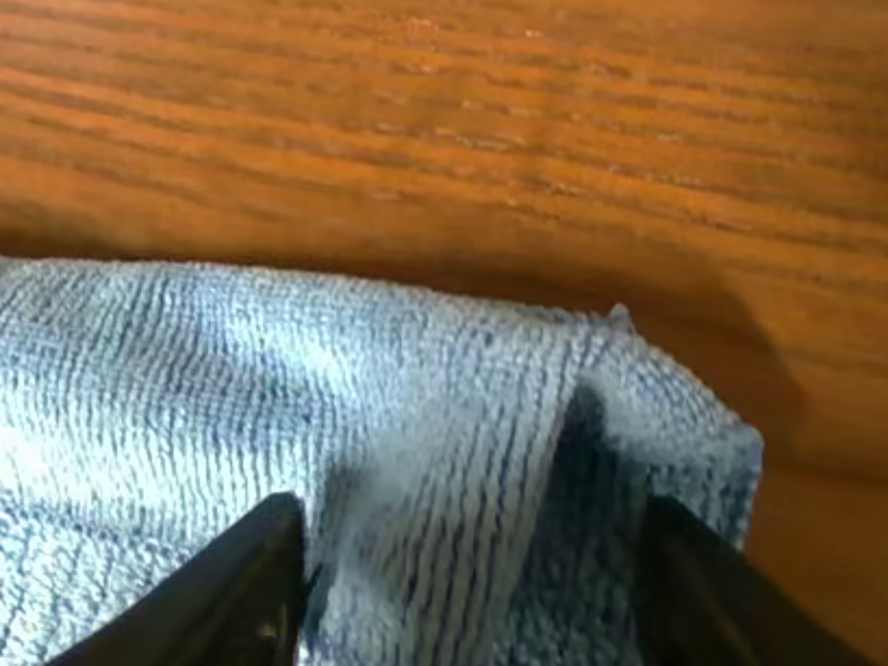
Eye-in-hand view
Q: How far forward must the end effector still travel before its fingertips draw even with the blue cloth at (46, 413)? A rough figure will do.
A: 2 centimetres
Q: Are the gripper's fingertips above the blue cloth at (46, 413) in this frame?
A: no
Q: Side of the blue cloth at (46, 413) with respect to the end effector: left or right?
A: left
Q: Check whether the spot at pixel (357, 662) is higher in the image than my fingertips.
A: no
